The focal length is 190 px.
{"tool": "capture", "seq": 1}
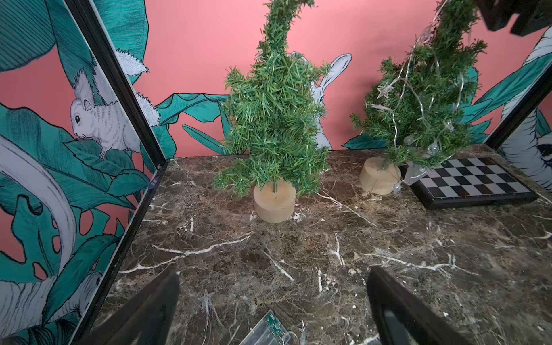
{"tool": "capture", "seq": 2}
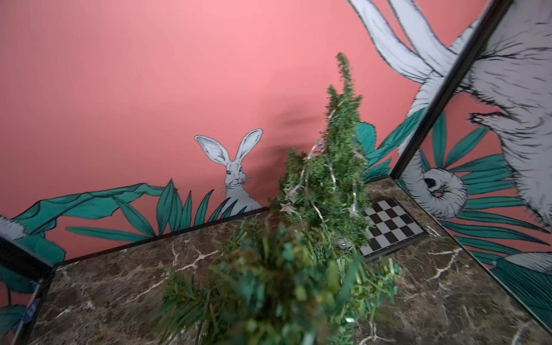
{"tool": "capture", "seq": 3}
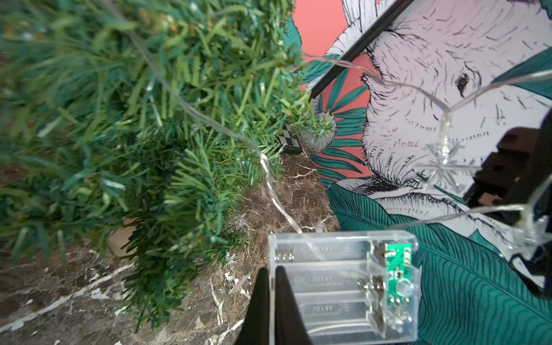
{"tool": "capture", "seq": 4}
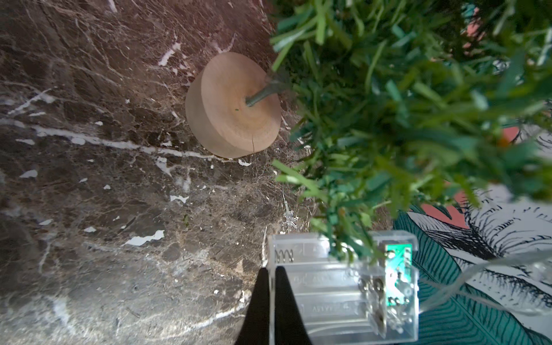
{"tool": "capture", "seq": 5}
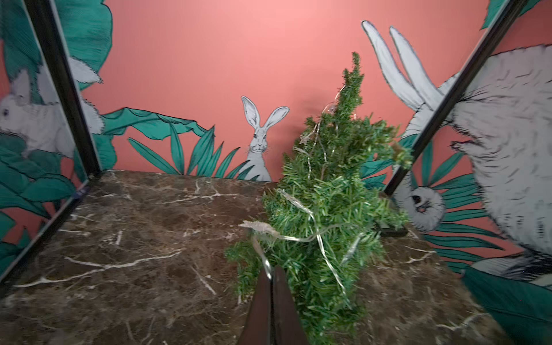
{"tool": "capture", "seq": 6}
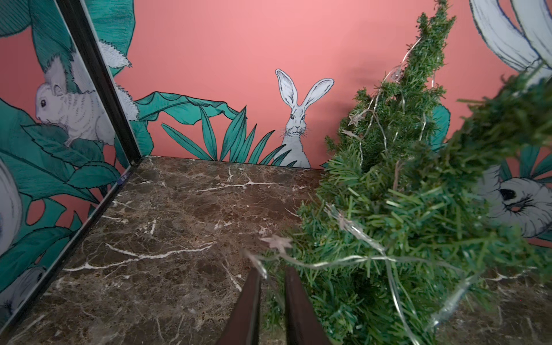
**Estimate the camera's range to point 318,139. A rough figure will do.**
65 cm

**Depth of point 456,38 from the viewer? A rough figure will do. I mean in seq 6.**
48 cm

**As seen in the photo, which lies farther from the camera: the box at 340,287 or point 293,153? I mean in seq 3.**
point 293,153

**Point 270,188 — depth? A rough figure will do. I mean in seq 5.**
74 cm

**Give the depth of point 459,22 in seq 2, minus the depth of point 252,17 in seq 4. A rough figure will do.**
18 cm

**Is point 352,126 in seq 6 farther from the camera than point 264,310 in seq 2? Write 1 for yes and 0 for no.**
1

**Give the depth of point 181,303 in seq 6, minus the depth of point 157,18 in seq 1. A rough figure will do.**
-8 cm

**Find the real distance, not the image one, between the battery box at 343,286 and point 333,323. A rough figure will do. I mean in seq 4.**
2 cm

